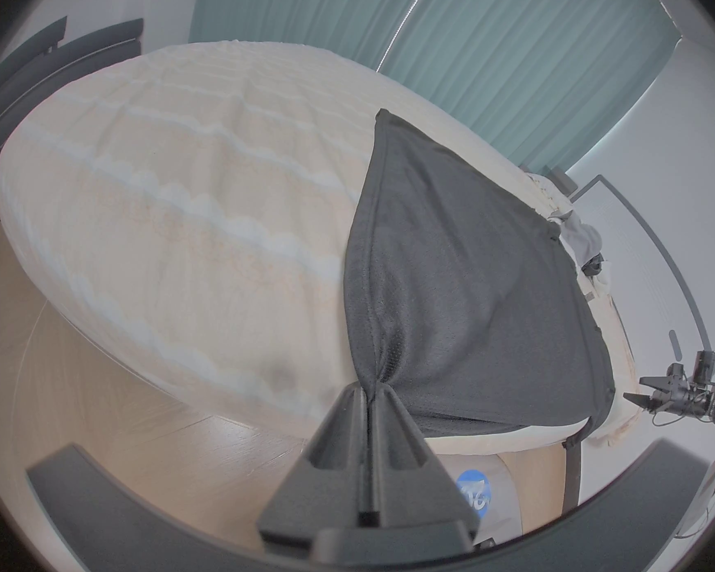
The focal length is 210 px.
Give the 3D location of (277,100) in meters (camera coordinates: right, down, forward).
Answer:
(-0.103, -0.231, 0.203)

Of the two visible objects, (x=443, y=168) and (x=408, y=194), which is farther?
(x=443, y=168)

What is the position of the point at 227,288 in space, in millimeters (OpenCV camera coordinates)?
(-64, 2, 95)

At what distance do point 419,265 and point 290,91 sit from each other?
0.31m

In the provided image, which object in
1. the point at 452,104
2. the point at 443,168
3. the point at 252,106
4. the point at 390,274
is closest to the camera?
the point at 390,274

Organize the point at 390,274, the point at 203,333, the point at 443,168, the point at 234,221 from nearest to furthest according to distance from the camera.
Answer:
1. the point at 203,333
2. the point at 234,221
3. the point at 390,274
4. the point at 443,168

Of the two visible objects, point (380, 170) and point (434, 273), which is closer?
point (434, 273)

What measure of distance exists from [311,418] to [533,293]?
0.914 feet

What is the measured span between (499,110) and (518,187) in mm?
1067

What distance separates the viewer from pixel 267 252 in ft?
0.37

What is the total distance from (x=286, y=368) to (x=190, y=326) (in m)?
0.05

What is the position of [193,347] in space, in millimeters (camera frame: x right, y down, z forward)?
(-77, 29, 84)

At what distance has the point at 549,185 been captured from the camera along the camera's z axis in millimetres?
960

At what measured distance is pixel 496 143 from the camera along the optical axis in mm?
1235

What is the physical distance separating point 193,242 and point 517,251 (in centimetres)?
34.5

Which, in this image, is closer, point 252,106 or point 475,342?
point 475,342

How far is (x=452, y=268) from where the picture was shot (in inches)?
6.52

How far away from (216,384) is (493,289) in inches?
8.73

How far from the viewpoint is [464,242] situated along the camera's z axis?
19.2 cm

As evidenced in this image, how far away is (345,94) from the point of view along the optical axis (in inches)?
12.31

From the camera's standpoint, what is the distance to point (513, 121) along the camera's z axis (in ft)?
3.47

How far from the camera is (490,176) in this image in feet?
1.43

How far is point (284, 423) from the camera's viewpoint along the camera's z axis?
0.308 ft
